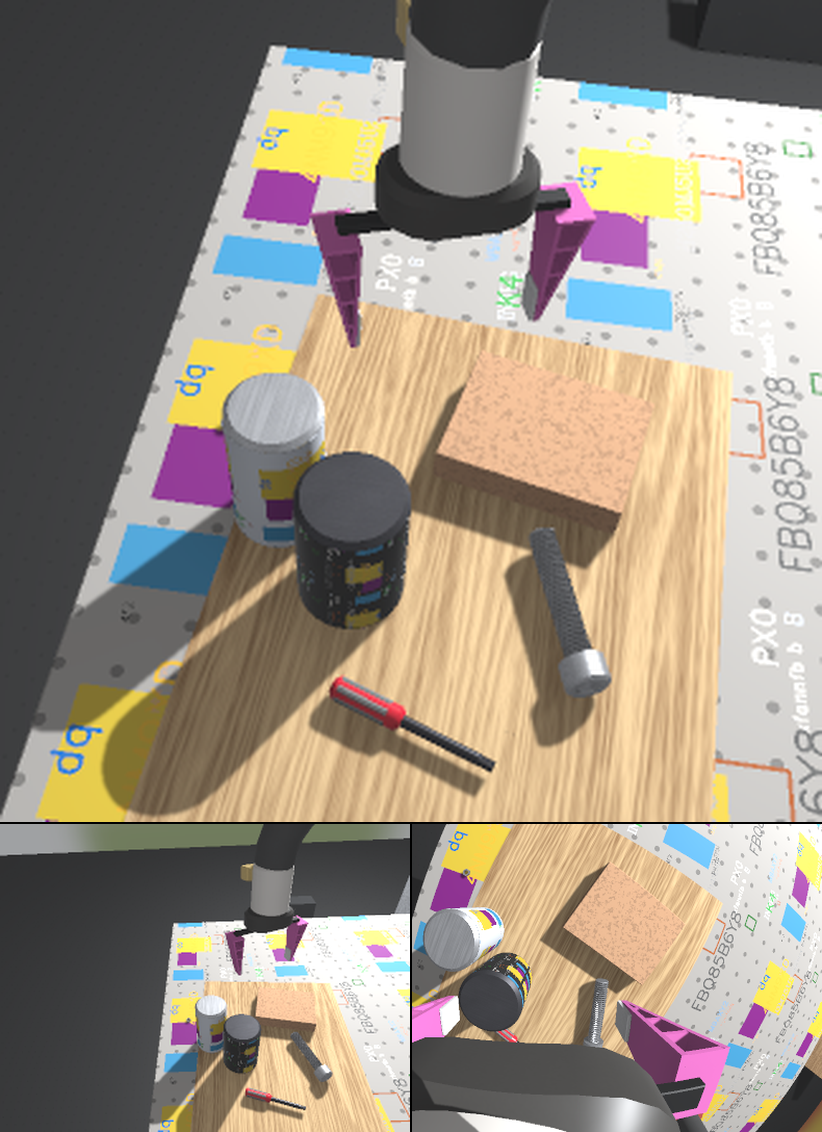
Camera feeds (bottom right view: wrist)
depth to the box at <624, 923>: 33 cm
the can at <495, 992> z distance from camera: 24 cm
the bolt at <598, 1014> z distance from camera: 36 cm
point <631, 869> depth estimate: 34 cm
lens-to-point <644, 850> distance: 34 cm
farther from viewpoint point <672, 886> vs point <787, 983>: point <787, 983>
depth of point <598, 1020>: 37 cm
